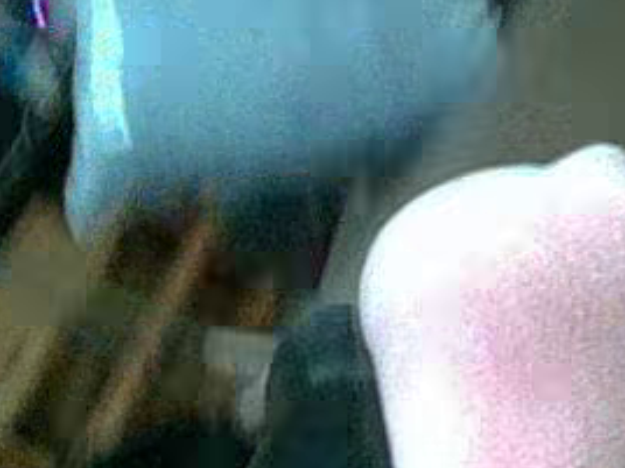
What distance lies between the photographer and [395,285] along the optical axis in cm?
6.1

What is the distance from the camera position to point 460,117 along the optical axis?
501mm

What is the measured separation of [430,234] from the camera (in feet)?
0.206

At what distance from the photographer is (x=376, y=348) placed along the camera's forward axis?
6.1 centimetres

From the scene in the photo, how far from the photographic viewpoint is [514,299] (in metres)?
0.063

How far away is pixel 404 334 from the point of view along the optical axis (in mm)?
60

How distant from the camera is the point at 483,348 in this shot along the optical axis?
6.3 cm

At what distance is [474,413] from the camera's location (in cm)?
6.4

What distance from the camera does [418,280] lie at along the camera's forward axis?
0.199 feet
